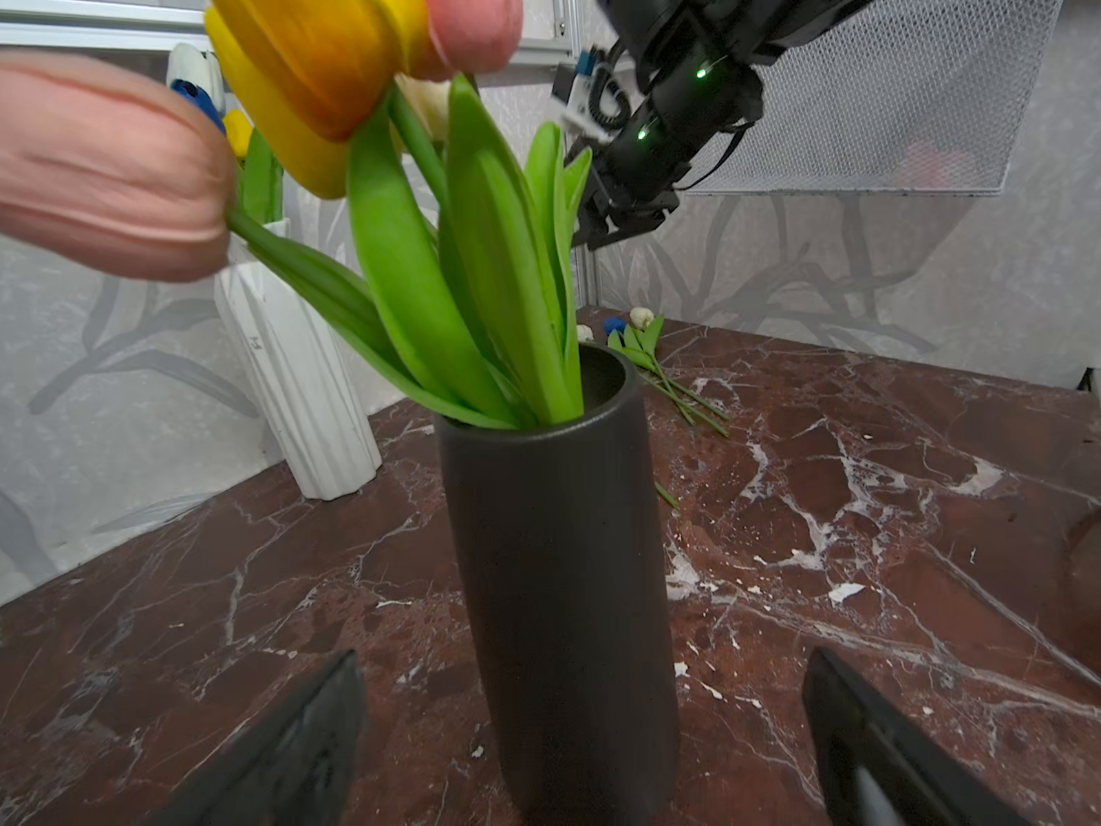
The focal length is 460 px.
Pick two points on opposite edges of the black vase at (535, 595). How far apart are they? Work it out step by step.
Actual size ≈ 7.6 cm
Edges: (466, 605), (663, 577)
Size in pixels = √((663 - 466)² + (605 - 577)²) = 199 px
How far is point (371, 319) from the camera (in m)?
0.128
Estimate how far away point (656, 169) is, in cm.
37.6
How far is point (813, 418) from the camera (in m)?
0.514
